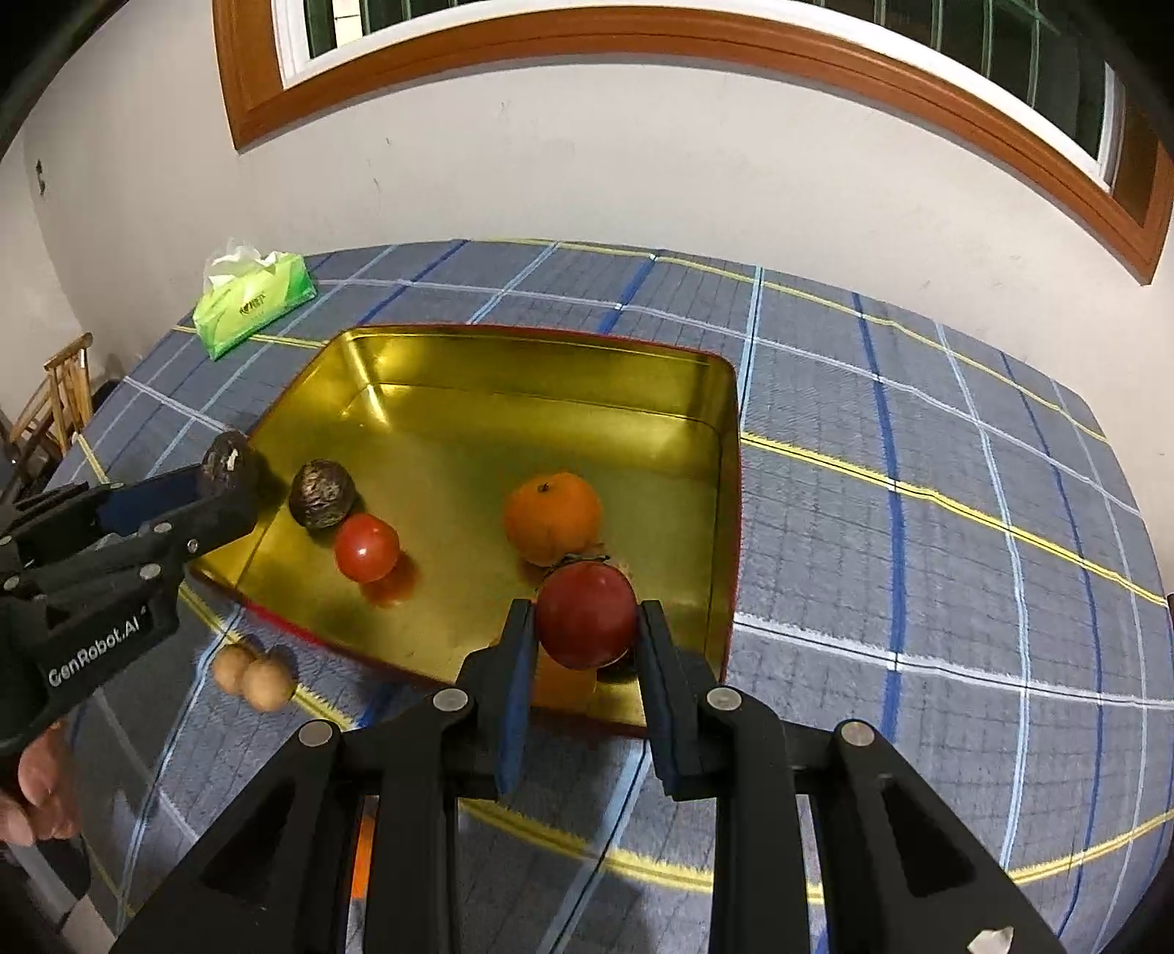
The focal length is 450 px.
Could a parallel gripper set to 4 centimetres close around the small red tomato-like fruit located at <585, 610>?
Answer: Yes.
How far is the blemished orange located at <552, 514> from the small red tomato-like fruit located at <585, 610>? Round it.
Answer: Close to 3 inches.
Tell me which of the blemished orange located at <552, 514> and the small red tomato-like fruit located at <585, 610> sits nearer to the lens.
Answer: Pretty sure it's the small red tomato-like fruit.
